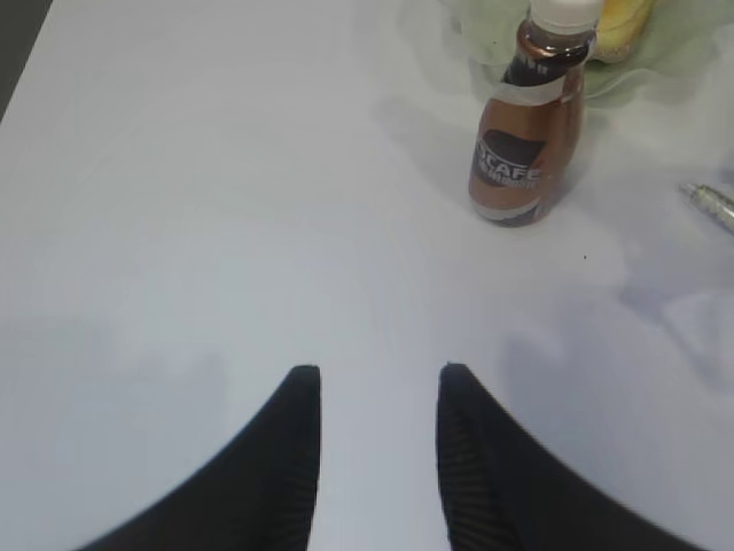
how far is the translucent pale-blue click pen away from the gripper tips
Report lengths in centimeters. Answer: 36.2
